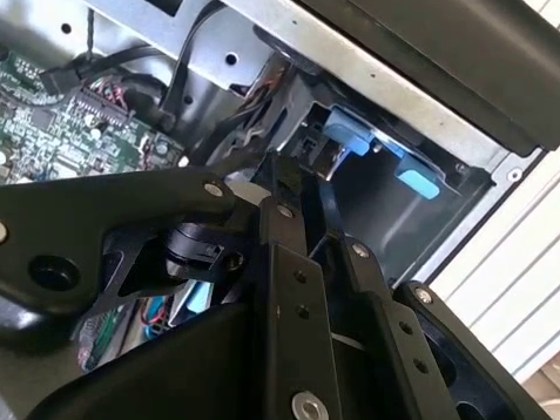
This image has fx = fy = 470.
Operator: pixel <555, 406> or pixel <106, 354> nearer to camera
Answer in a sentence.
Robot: Pixel <106, 354> is in front.
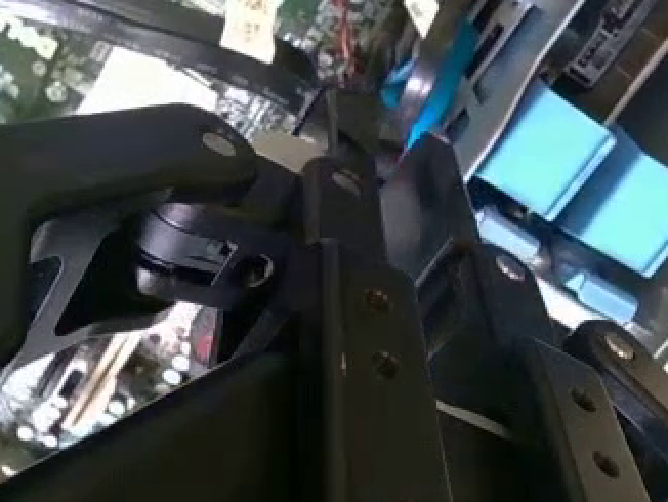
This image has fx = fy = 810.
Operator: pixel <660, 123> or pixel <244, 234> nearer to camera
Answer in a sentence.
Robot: Pixel <244, 234> is in front.
